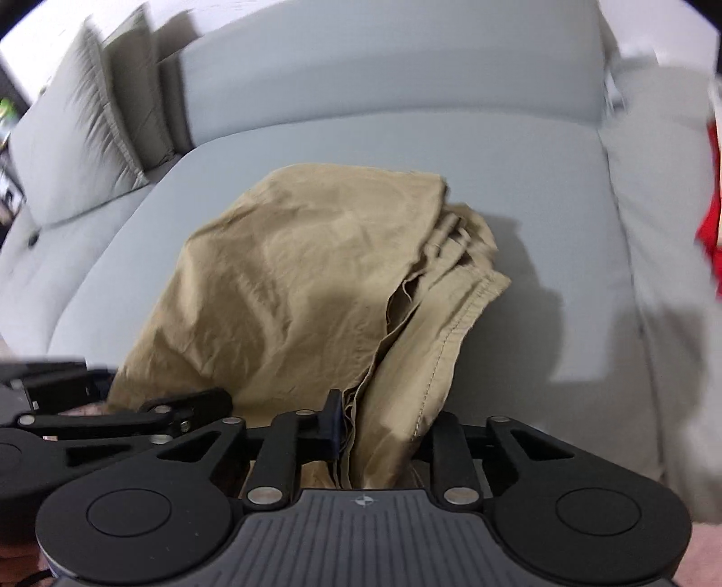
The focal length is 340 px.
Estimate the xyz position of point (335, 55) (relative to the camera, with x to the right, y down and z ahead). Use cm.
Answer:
(-6.0, -45.4, 46.2)

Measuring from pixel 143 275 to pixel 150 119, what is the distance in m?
0.514

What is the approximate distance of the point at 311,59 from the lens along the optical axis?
0.477 meters

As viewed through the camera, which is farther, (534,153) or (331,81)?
(331,81)

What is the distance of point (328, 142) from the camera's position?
378 mm

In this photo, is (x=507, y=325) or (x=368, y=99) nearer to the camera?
(x=507, y=325)

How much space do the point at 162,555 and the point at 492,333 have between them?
208 millimetres

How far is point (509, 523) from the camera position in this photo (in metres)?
0.049

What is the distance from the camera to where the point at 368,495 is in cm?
6.1

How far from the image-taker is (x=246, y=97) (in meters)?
0.556

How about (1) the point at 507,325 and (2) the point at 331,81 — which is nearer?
(1) the point at 507,325

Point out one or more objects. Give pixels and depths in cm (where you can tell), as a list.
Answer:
- sofa backrest [384, 67]: 45.7 cm
- grey cushion [76, 135]
- garment [293, 279]

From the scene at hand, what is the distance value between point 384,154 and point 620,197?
0.819ft

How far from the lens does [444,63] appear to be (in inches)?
16.57

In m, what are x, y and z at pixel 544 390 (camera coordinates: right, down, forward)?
(0.106, 0.047, 0.180)

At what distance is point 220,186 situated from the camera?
391mm

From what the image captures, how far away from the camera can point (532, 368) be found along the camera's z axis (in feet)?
0.615

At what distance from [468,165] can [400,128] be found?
4.70 inches
